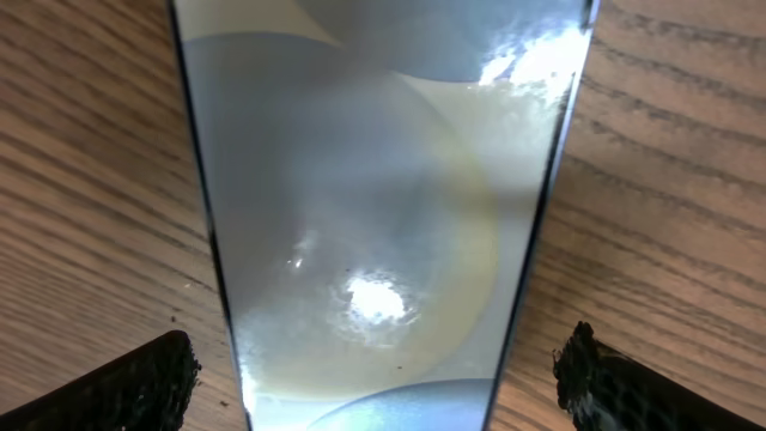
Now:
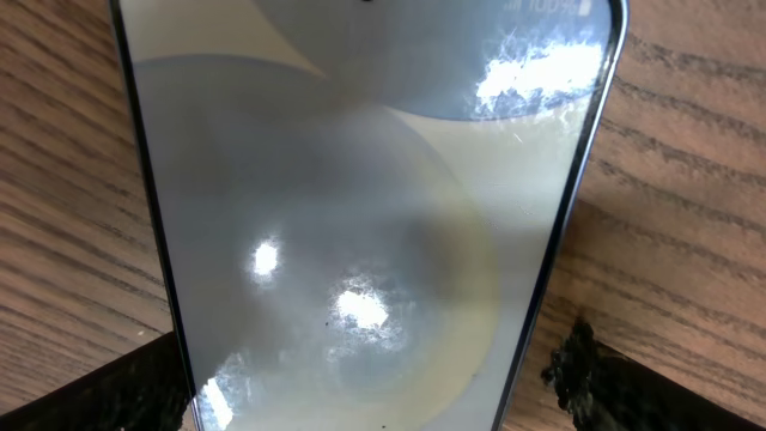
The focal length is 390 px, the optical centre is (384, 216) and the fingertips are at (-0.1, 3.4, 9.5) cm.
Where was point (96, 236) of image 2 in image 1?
[150, 197]
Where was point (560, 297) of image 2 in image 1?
[558, 248]
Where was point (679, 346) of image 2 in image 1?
[670, 295]
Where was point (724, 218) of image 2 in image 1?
[707, 172]
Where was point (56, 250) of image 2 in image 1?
[118, 210]
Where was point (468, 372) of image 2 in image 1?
[476, 315]
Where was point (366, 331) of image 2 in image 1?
[382, 275]
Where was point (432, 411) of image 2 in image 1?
[445, 352]
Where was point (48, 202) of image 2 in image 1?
[112, 167]
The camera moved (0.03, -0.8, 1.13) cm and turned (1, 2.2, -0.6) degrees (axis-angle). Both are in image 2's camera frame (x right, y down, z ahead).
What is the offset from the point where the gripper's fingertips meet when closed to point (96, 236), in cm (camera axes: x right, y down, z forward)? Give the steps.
Match in image 1: (150, 197)
Lens distortion: small
Without the rotation = (150, 197) rotated by (-1, -2.2, 0.6) degrees = (130, 201)
Shift in y = 201 - 236 = -35 px
Pixels from centre = 201 - 216 = -15 px
Depth = (focal length × move down - pixels from centre × move ahead) / shift = (390 × (-0.8) - (-15) × 1.13) / (-35) = (-312 - (-16.95)) / (-35) = -295.05 / (-35) = 8.4 cm
Right of the camera = (x - centre x) × depth / focal length = (96 - 384) × 8.4 / 390 = -6.2 cm
Down from the camera = (y - centre y) × depth / focal length = (236 - 216) × 8.4 / 390 = 0.4 cm
Offset = (right, down, depth) - fingertips = (-6.2, 0.4, 8.4) - (-0.1, 3.4, 9.5) = (-6.1, -3.0, -1.1) cm
Is that point where the fingertips would close? no
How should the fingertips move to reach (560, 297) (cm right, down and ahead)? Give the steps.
Match in image 1: (558, 248)
Lens distortion: small
Without the rotation = (558, 248) rotated by (-1, -2.2, 0.6) degrees = (540, 256)
Shift in y = 256 - 297 = -41 px
Pixels from centre = 256 - 216 = 40 px
Depth = (focal length × move down - pixels from centre × move ahead) / shift = (390 × (-0.8) - 40 × 1.13) / (-41) = (-312 - 45.2) / (-41) = -357.2 / (-41) = 8.7 cm
Right of the camera = (x - centre x) × depth / focal length = (560 - 384) × 8.7 / 390 = 3.9 cm
Down from the camera = (y - centre y) × depth / focal length = (297 - 216) × 8.7 / 390 = 1.8 cm
Offset = (right, down, depth) - fingertips = (3.9, 1.8, 8.7) - (-0.1, 3.4, 9.5) = (4.0, -1.6, -0.8) cm
Is that point where the fingertips would close? maybe
